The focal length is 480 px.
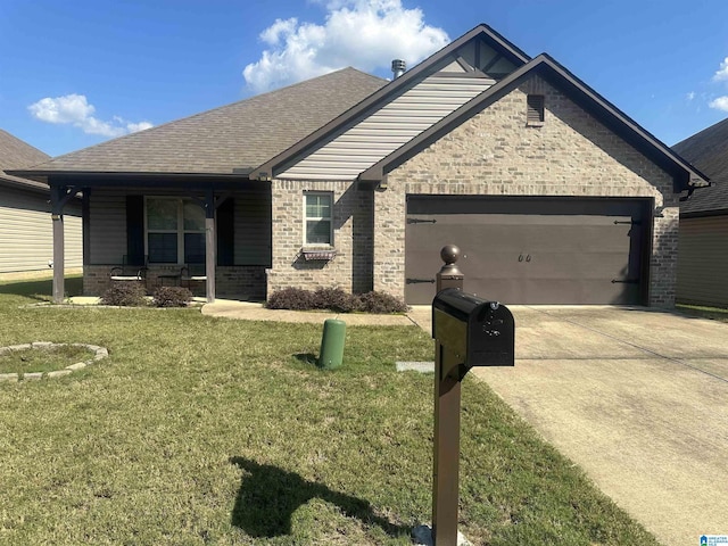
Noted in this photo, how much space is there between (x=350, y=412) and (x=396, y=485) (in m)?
1.33

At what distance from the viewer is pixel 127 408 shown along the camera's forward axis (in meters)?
4.61

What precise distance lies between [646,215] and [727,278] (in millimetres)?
4105

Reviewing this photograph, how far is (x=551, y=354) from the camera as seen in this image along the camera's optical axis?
6965mm

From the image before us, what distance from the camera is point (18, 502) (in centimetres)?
302

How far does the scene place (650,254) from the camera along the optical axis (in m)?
11.6

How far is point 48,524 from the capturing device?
279cm

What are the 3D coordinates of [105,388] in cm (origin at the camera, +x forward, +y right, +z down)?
(520, -279, 125)

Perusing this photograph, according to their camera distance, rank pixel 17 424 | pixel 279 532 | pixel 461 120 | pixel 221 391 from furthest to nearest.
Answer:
pixel 461 120 > pixel 221 391 > pixel 17 424 > pixel 279 532

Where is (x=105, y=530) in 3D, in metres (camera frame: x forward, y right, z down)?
(2.76, -1.48, 1.47)

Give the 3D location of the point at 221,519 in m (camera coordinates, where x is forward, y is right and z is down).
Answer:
(2.88, -0.85, 1.47)

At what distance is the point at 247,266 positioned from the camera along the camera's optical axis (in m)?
13.6

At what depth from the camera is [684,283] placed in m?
15.3

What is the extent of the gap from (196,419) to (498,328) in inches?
129

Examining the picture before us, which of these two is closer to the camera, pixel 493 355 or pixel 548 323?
pixel 493 355

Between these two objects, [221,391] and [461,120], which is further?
[461,120]

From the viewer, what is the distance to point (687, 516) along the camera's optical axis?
295 cm

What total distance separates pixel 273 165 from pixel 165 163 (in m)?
3.09

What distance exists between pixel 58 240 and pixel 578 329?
470 inches

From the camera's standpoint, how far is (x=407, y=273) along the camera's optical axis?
38.2 feet

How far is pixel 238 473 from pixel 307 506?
65 cm

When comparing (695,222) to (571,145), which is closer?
(571,145)

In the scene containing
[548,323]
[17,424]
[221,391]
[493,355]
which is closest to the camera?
[493,355]
